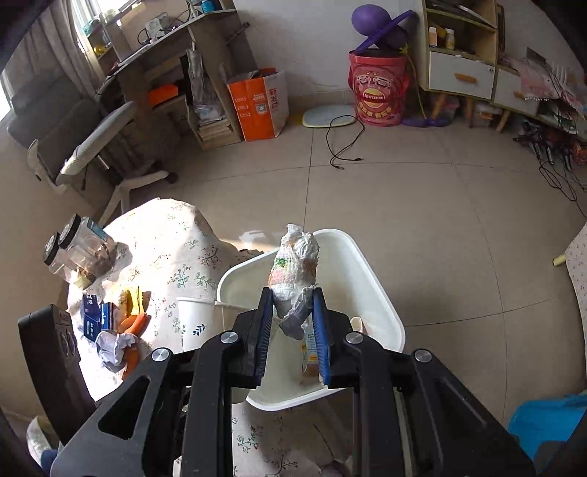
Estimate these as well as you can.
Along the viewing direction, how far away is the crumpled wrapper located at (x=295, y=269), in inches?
about 4.7 inches
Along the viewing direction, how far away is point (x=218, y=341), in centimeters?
about 7.5 centimeters
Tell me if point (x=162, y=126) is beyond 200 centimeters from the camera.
no
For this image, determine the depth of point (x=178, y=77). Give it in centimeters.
about 99.0 centimeters
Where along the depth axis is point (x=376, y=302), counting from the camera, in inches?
about 11.7 inches
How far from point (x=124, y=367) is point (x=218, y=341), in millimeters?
about 373 millimeters
